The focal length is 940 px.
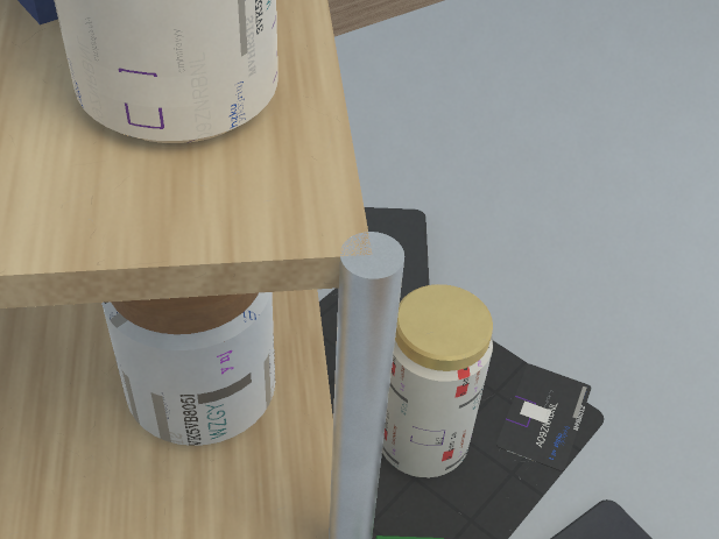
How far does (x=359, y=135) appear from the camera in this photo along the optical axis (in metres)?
0.946

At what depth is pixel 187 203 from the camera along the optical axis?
0.947 ft

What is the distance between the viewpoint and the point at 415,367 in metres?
0.594

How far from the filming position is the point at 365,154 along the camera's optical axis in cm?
92.7

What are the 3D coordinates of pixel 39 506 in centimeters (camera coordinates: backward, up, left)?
(-43.1, -10.8, 14.6)

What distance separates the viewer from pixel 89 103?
30.0 centimetres

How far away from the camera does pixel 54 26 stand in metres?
0.347

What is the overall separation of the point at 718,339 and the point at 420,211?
0.928 ft

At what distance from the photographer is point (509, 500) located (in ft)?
2.219

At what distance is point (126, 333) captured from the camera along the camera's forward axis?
0.399 metres

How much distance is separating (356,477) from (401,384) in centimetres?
26.0

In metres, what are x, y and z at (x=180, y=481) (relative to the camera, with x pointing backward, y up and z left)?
(-0.443, -0.099, 0.084)

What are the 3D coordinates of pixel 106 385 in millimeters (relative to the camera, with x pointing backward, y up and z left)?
(-477, -59, 127)

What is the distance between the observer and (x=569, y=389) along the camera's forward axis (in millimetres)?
744
